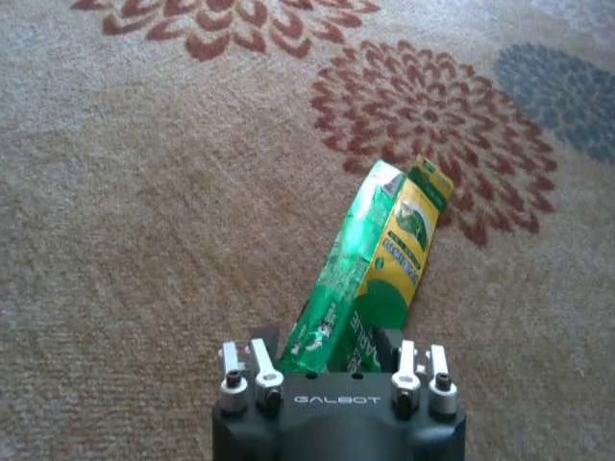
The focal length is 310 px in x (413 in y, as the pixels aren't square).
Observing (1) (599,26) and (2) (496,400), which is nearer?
(2) (496,400)

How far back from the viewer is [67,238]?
24.5 cm

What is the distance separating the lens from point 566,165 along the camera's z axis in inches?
14.47

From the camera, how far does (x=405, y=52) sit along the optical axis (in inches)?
18.49

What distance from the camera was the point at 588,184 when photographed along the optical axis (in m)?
0.353

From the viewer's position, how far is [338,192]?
30.3 centimetres

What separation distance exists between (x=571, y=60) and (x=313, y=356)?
2.005 ft

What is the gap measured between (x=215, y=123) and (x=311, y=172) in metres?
0.114

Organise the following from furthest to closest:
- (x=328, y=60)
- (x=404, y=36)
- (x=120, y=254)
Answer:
1. (x=404, y=36)
2. (x=328, y=60)
3. (x=120, y=254)

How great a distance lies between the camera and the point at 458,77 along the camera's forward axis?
0.449m

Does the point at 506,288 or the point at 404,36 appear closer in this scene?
the point at 506,288

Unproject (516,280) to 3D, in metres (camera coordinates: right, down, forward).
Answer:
(0.179, 0.031, 0.272)

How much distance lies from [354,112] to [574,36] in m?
0.503

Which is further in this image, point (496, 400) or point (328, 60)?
point (328, 60)

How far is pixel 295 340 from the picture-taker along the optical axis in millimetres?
193

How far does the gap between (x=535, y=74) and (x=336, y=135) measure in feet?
1.181

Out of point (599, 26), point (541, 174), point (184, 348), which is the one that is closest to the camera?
point (184, 348)

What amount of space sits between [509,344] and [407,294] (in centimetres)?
8.8

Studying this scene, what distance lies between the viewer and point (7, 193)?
0.261 metres

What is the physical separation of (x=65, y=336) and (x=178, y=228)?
93 mm

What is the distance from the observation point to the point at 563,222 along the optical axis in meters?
0.316

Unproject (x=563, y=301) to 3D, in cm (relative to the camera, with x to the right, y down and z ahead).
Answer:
(21.6, 4.3, 26.6)

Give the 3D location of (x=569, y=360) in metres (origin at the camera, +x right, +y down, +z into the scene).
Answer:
(0.197, 0.073, 0.237)
